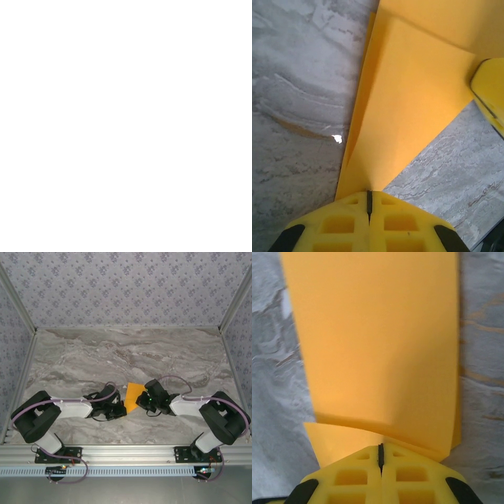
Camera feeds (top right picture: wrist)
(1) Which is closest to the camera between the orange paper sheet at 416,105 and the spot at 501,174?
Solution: the orange paper sheet at 416,105
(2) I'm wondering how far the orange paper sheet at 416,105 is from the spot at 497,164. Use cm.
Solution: approximately 15.7 cm
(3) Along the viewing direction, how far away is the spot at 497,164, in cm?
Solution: approximately 20.5 cm
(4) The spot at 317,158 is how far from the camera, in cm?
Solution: approximately 7.1 cm
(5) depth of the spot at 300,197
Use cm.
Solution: approximately 7.1 cm
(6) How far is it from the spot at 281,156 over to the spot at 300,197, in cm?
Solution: approximately 1.9 cm
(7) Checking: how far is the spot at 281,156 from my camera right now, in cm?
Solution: approximately 6.2 cm
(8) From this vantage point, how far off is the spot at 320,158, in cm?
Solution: approximately 7.1 cm
